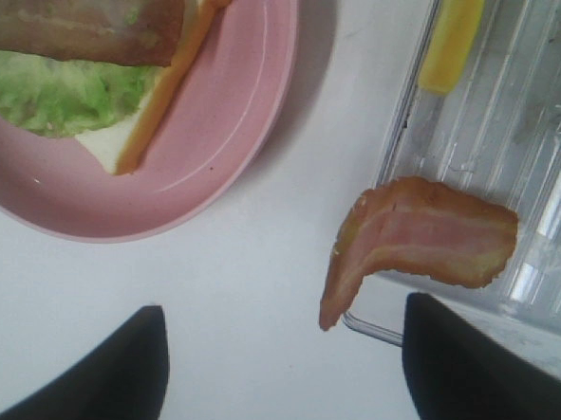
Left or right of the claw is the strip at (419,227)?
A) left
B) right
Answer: B
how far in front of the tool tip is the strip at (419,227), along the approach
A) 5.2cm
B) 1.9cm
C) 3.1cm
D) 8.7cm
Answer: D
